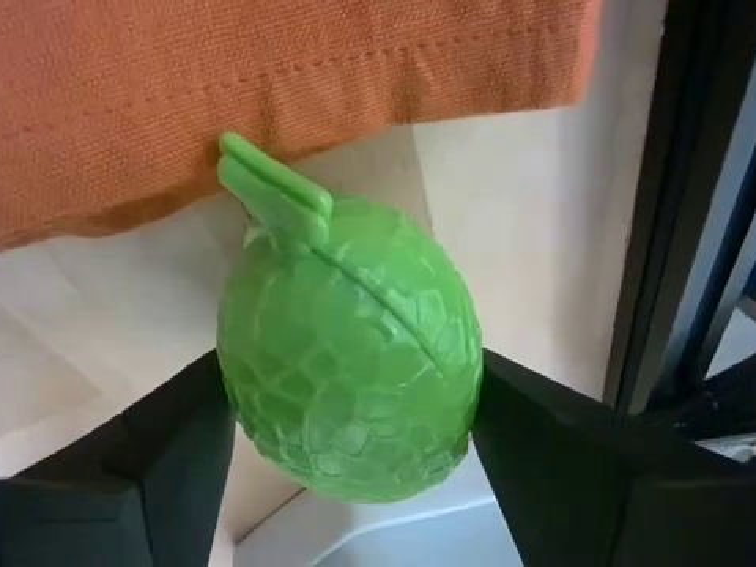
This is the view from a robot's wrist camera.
- Right or left: which way to slide the gripper toward the flat orange cloth at (128,95)?
- left
- To reach the green toy fruit at (348,363), how far do I go left or right, up or down, forward or back? Give it in cm.
- left: 0.6 centimeters, then up: 1.8 centimeters, then back: 2.9 centimeters
- In the wrist image, what vertical offset does the flat orange cloth at (128,95) have from the end effector's pointing axis? Give it in cm.
- up: 5.5 centimeters
